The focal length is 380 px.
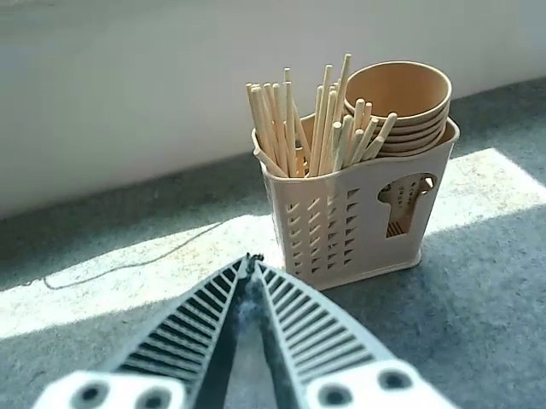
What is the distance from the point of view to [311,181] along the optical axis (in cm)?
27.4

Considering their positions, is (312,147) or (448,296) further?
(448,296)

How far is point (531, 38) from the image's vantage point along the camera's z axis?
0.537m

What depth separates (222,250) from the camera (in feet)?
1.412

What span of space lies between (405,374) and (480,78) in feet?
1.968

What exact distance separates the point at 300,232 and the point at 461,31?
1.238 ft

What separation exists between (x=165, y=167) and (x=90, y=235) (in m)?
0.128

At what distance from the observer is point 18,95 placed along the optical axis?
0.407 m

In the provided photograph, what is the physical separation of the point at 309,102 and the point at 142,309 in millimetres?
325

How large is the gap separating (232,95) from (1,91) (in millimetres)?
245

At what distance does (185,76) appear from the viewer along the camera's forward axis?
443mm

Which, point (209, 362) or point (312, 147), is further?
point (312, 147)

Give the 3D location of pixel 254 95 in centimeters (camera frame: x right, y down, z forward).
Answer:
(-1.3, -7.9, 28.1)

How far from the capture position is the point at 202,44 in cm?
42.2

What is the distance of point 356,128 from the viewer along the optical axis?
0.256 meters

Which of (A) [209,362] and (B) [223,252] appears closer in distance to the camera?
(A) [209,362]

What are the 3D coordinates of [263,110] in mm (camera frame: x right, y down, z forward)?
(-7, -71, 291)

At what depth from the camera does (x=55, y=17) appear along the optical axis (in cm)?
36.4

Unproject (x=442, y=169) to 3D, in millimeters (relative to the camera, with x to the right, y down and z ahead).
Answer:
(130, -26, 296)

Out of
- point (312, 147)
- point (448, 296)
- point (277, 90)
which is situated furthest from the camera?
point (448, 296)

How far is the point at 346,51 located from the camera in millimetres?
474

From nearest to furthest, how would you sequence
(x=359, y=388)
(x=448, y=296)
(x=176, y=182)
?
(x=359, y=388), (x=448, y=296), (x=176, y=182)

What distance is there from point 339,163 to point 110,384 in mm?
217
